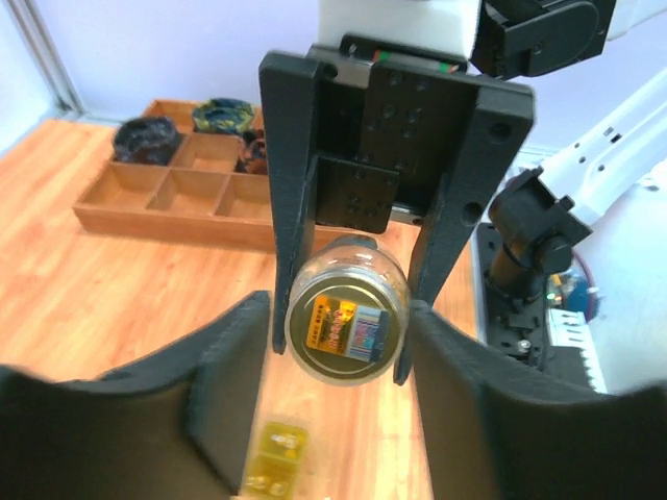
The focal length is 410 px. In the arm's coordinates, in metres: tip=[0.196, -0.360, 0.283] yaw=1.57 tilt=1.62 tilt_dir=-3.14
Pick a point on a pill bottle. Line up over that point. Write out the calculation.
Pill bottle: at (346, 320)
Where the gripper would land: (337, 304)
Offset right in the picture ≈ 0.003 m
Offset up in the picture ≈ -0.013 m
Picture right, in the arm's axes = (cos(yaw), sin(yaw)) = (cos(1.57), sin(1.57)) = (0.001, 1.000)
Picture up, in the arm's axes = (-sin(yaw), cos(yaw)) = (-1.000, 0.001)
Move = offset right × picture right + offset up × picture up = 0.003 × (0.001, 1.000) + (-0.013) × (-1.000, 0.001) = (0.013, 0.003) m
New position = tip + move = (0.196, -0.360) + (0.013, 0.003) = (0.209, -0.357) m
Length of the move = √(0.013² + 0.003²) = 0.013 m
Already lined up (within 0.02 m)? 0.013 < 0.02, so yes
